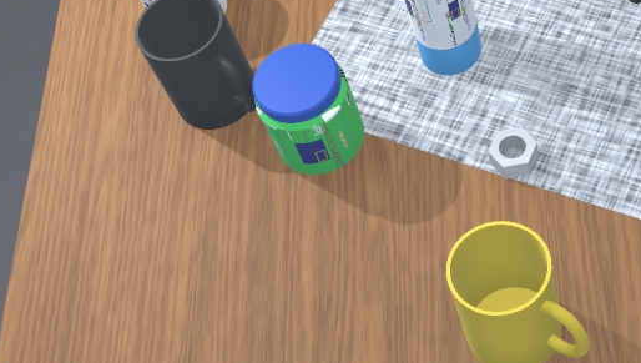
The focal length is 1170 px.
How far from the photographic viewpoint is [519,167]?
1.024 meters

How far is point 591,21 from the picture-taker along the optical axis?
3.626ft

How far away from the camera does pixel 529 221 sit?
3.317 ft

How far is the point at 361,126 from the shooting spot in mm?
1083

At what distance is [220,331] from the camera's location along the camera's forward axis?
40.54 inches

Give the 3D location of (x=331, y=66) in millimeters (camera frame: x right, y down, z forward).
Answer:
(9, -100, 1025)

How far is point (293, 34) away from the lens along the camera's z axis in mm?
1187

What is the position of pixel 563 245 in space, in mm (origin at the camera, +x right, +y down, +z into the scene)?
(208, 54, 991)

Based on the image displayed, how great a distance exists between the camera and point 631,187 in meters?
1.003

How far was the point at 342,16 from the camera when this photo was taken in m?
1.183

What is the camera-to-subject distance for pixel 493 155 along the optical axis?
1.030m

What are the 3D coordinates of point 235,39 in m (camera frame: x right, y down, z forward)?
(-0.079, -0.132, 1.103)
